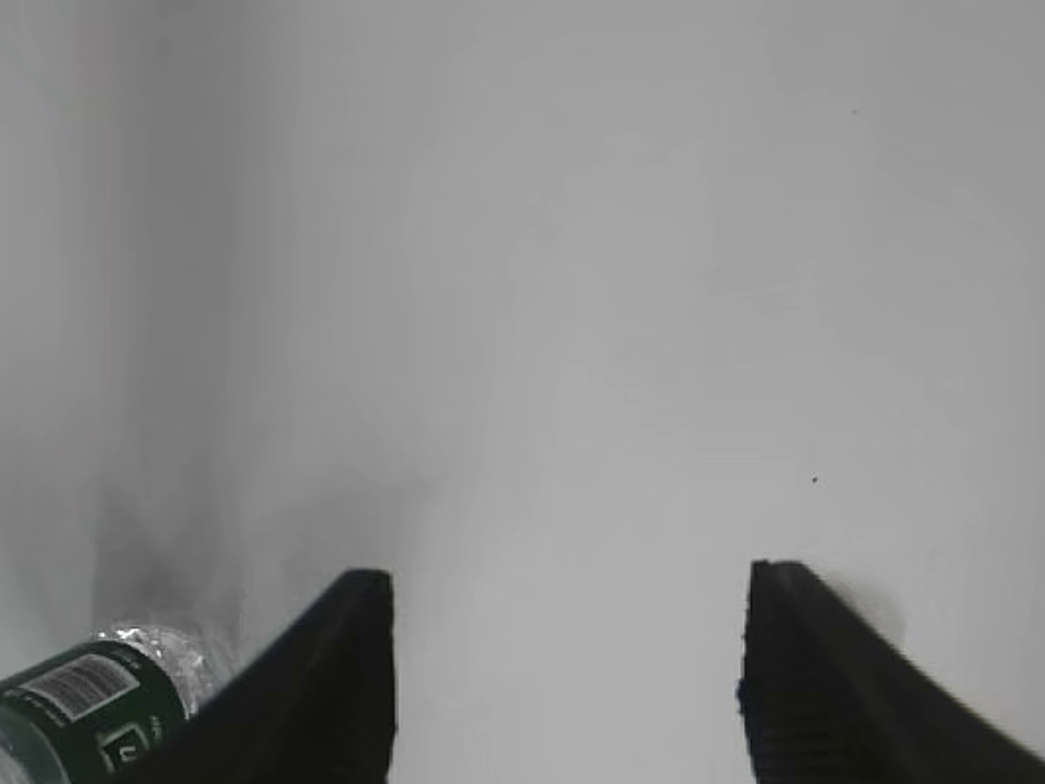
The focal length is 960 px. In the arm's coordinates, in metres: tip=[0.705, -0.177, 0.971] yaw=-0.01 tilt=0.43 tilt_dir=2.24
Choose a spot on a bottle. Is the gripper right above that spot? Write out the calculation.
Bottle: pixel (46, 735)
Going straight down, the gripper lands at: (727, 460)
Offset right in the picture ~ -0.190 m
Offset up in the picture ~ -0.077 m
Picture right, in the arm's axes = (cos(yaw), sin(yaw)) = (cos(-0.01), sin(-0.01)) = (1.000, -0.010)
Picture up, in the arm's axes = (-sin(yaw), cos(yaw)) = (0.010, 1.000)
Move = offset right * picture right + offset up * picture up = -0.190 * (1.000, -0.010) + (-0.077) * (0.010, 1.000) = (-0.191, -0.075) m
Target = tip + move = (0.705, -0.177) + (-0.191, -0.075) = (0.514, -0.252) m
Distance to move = sqrt((-0.191)**2 + (-0.075)**2) = 0.205 m
Lined up (within 0.02 m)? 0.205 >= 0.02, so no
